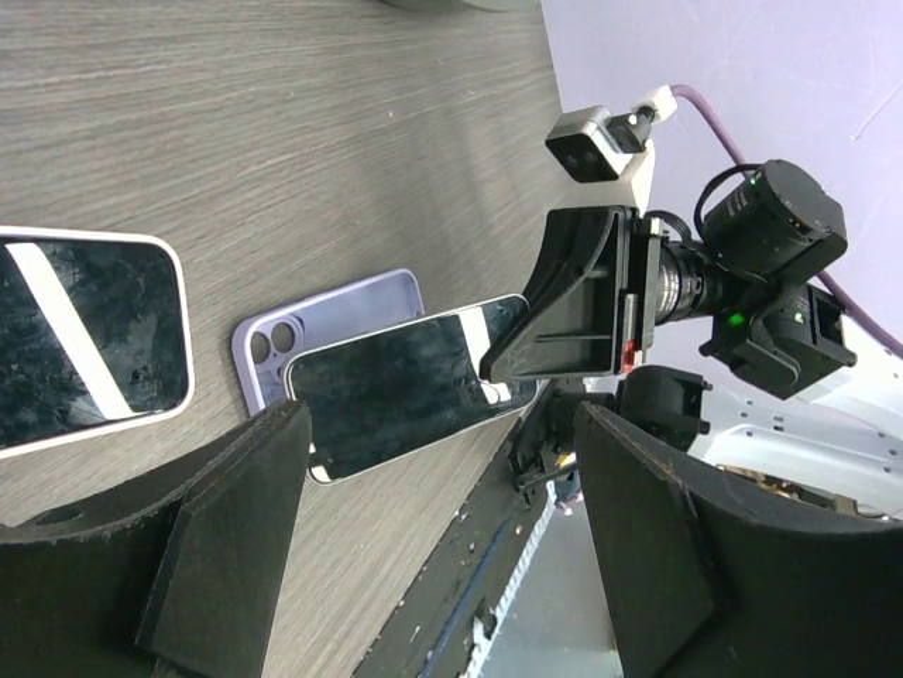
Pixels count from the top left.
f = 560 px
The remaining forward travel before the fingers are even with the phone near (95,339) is 50 mm.
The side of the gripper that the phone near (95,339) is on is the left.
